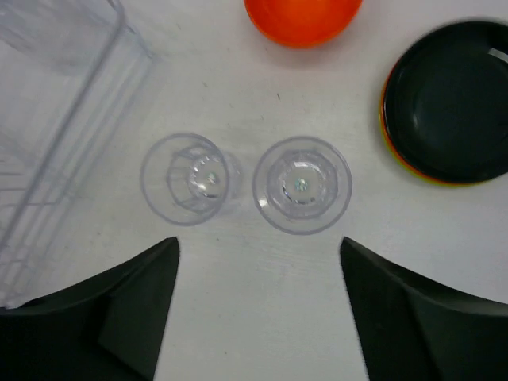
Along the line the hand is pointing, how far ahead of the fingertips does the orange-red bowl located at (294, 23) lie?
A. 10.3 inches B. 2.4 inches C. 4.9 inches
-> A.
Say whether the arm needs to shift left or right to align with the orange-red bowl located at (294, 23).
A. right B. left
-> A.
